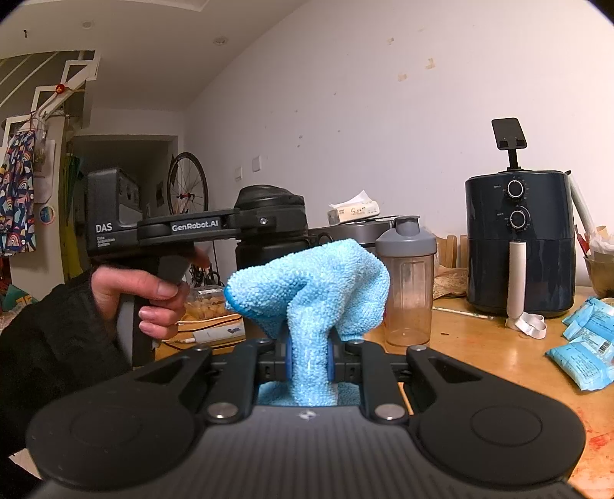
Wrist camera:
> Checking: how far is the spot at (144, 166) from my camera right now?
~10.0 ft.
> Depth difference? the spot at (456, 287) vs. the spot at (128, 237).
~1.7 ft.
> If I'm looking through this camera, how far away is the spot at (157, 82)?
~6.1 ft.
